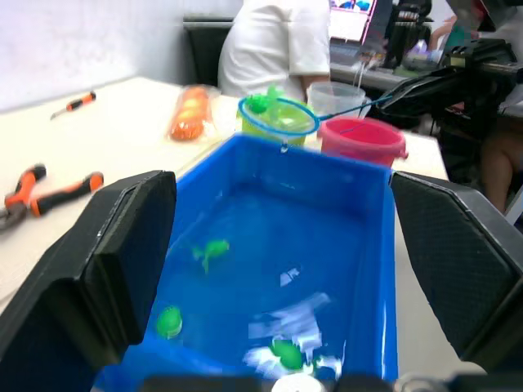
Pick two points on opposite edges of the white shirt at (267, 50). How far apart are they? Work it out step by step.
Physical size ≈ 33.5 cm
Endpoints: (221, 50), (328, 50)
Apparent size = 328 - 221 = 107 px
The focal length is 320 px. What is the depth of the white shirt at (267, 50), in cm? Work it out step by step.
Depth = focal length × physical size / apparent size = 320 × 33.5 / 107 = 100.2 cm
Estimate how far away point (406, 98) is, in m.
0.30
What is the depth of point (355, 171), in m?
0.36
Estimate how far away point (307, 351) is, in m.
0.23
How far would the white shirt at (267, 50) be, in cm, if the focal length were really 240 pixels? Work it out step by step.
Depth = focal length × physical size / apparent size = 240 × 33.5 / 107 = 75.1 cm
